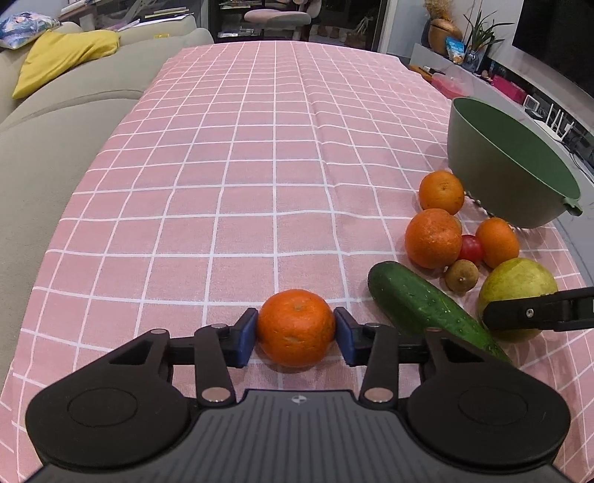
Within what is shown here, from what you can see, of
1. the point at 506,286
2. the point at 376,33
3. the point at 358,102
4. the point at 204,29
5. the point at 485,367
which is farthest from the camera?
the point at 376,33

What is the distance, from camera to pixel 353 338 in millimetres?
108

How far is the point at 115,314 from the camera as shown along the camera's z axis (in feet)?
0.525

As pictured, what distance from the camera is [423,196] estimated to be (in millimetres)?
234

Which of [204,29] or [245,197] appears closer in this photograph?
[245,197]

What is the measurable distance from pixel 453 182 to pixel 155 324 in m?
0.268

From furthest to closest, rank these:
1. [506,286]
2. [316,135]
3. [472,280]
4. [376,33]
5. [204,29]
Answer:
[376,33], [204,29], [316,135], [472,280], [506,286]

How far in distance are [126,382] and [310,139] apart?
305 mm

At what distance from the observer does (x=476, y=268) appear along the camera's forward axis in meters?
0.179

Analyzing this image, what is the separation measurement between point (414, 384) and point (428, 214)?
0.121 m

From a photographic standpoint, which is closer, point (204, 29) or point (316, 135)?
point (316, 135)

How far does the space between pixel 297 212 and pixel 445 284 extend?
136mm

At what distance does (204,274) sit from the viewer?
189mm

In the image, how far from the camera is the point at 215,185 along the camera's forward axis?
244 millimetres

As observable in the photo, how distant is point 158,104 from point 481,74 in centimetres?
230.2

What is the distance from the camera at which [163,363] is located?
75 mm

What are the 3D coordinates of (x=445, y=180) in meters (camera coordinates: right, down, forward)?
(0.133, -0.064, 0.224)

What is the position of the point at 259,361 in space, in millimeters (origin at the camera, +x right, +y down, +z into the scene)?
(-25, 67, 157)

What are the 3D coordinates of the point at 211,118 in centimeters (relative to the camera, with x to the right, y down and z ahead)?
(-11.8, -17.5, 32.6)

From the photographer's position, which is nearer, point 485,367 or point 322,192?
point 485,367

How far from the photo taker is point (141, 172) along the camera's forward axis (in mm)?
251

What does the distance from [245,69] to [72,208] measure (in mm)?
434

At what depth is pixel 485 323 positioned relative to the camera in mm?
148
